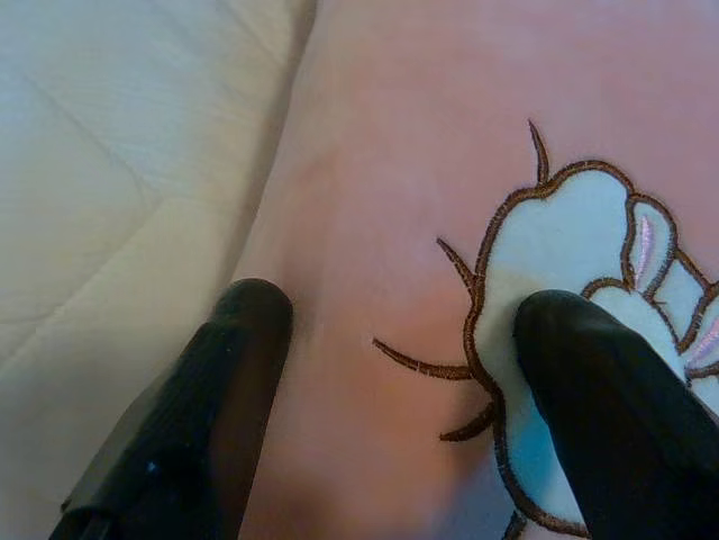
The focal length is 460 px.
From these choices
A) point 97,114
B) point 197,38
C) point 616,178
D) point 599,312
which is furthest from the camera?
point 197,38

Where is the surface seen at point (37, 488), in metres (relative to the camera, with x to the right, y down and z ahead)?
(-0.083, 0.055, 0.118)

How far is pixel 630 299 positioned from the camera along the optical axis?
0.361 ft

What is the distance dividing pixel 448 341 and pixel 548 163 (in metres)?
0.051

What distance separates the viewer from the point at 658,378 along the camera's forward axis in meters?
0.067

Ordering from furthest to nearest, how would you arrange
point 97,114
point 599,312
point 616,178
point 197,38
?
point 197,38
point 97,114
point 616,178
point 599,312

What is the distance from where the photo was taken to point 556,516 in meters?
0.093

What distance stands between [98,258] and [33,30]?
86mm

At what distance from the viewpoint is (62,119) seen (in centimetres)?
15.6

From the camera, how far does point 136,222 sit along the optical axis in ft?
0.523

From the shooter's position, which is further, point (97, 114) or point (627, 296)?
point (97, 114)

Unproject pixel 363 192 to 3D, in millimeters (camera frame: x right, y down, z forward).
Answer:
(0, -18, 107)

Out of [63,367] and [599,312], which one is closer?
[599,312]

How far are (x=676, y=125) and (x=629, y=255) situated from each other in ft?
0.136

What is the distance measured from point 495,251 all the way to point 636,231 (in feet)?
0.126

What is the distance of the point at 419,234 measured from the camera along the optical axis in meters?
0.104

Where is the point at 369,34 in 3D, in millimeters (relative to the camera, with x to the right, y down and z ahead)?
(2, -63, 121)

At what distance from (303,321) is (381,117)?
0.173 feet

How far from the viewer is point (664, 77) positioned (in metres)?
0.126

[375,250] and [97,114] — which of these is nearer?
[375,250]

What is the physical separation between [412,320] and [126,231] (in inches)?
4.35

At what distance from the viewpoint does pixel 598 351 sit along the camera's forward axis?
75mm

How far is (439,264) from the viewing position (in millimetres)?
103
